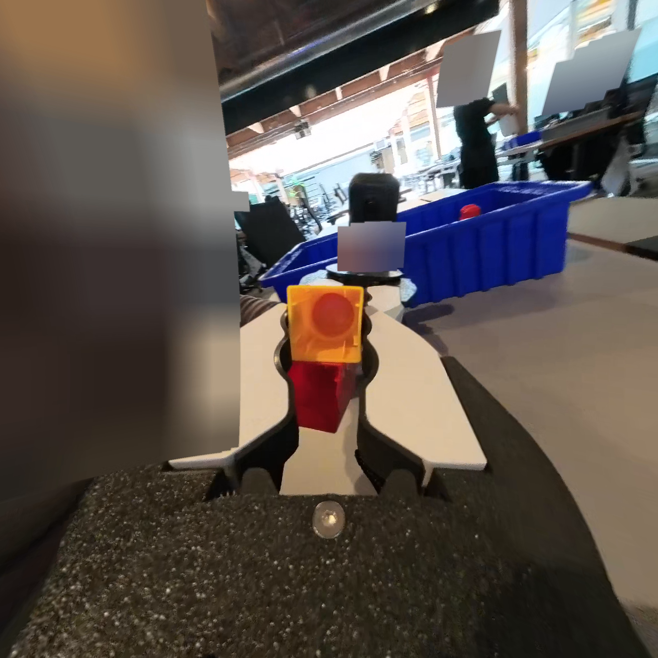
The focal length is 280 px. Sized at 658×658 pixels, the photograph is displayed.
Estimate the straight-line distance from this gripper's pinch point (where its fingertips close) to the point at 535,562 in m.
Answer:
0.114

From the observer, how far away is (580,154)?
8.063 feet

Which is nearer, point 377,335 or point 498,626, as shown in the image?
point 498,626

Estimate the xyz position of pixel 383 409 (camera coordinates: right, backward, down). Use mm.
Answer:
(15, -74, 21)

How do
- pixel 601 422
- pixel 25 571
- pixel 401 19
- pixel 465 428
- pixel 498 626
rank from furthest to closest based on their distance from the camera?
pixel 401 19
pixel 25 571
pixel 601 422
pixel 465 428
pixel 498 626

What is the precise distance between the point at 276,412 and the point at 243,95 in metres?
5.921

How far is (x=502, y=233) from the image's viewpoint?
13.36 inches

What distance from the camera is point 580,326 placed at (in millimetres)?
258

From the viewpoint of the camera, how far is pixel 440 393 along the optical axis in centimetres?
7.8

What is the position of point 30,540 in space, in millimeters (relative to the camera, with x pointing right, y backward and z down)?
(-234, -216, 166)

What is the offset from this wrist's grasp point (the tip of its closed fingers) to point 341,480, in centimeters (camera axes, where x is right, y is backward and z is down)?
(1.0, -5.4, 11.8)

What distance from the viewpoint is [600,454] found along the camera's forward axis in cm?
16.0

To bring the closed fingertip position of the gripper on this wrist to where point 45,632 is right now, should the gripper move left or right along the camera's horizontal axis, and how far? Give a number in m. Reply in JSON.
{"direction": "left", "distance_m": 0.040}

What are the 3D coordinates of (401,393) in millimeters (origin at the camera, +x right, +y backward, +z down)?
(21, -79, 18)

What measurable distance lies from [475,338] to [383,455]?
0.266m

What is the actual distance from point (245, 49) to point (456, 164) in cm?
356.9

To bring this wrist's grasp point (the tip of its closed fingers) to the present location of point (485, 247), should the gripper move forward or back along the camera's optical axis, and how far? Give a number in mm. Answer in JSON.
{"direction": "forward", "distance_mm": 206}

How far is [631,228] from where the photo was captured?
404mm

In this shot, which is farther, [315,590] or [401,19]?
[401,19]

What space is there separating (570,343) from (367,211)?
21.4 centimetres

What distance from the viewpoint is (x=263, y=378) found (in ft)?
0.275

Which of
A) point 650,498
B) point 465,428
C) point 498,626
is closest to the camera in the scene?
point 498,626

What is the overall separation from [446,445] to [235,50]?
219.93 inches

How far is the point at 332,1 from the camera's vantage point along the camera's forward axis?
3.519 m

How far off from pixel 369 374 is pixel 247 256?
4.635m

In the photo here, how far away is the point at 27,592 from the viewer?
0.199m

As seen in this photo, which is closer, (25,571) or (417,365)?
(417,365)
